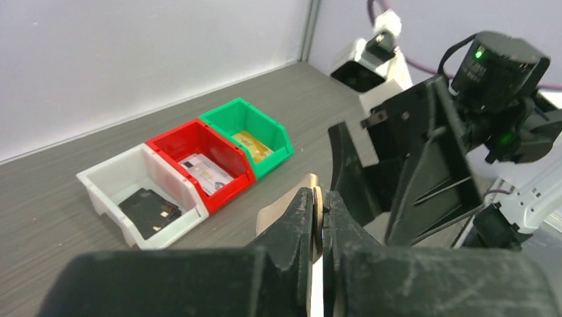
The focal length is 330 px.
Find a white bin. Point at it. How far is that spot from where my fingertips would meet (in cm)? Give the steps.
Where the fingertips would meet: pixel (316, 194), depth: about 14.9 cm
White bin: pixel (137, 169), depth: about 61.3 cm
Ahead = object depth - fingertip depth = 61.3 - 14.9 = 46.4 cm
Right of the fingertips: about -34.4 cm
Down from the fingertips: about 1.0 cm
Distance = sqrt(ahead^2 + right^2 + down^2) = sqrt(46.4^2 + (-34.4)^2 + 1.0^2) = 57.8 cm
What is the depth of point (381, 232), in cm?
67.2
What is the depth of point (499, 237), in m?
0.573
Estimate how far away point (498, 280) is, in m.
0.032
